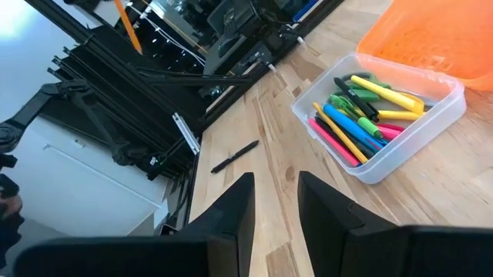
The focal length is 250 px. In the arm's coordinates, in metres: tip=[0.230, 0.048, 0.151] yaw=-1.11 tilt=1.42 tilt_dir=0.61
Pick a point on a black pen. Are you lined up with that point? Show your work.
Black pen: pixel (235, 156)
Where the gripper would land if lowered straight down: below the image
Offset right in the image ≈ -0.208 m
Offset up in the image ≈ 0.347 m
Image right, in the arm's axes = (cos(yaw), sin(yaw)) = (cos(-1.11), sin(-1.11)) = (0.445, -0.896)
Image up, in the arm's axes = (-sin(yaw), cos(yaw)) = (0.896, 0.445)
Move = offset right × image right + offset up × image up = -0.208 × (0.445, -0.896) + 0.347 × (0.896, 0.445) = (0.218, 0.341) m
Target = tip + move = (0.230, 0.048) + (0.218, 0.341) = (0.448, 0.389) m
Distance to move = √(0.218² + 0.341²) = 0.405 m
Lined up (within 0.02 m)? 0.405 ≥ 0.02, so no
